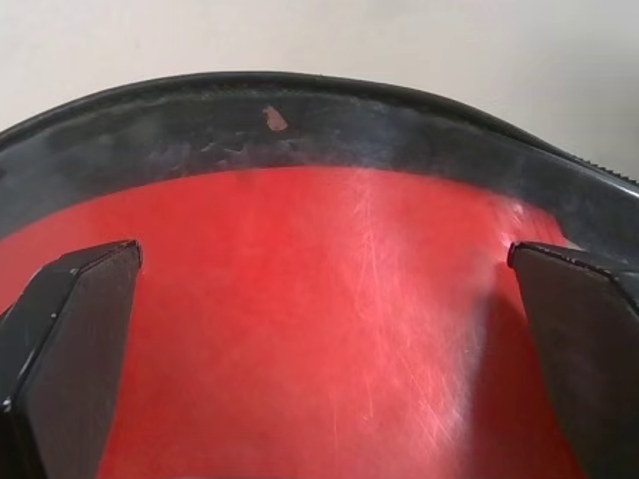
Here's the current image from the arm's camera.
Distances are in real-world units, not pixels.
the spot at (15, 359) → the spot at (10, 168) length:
3in
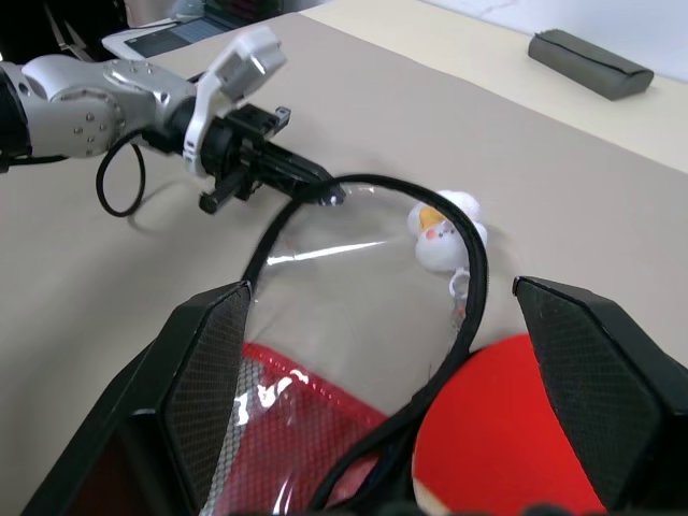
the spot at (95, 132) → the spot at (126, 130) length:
1in
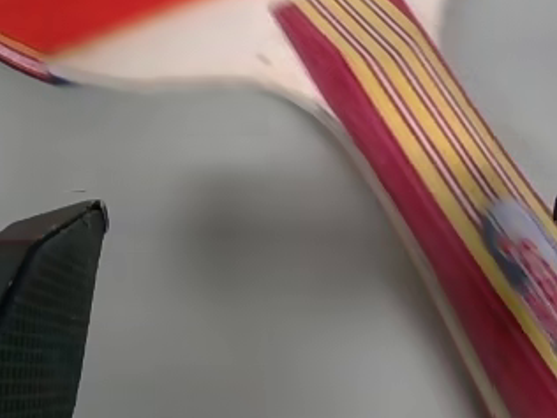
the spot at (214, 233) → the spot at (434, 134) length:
2in
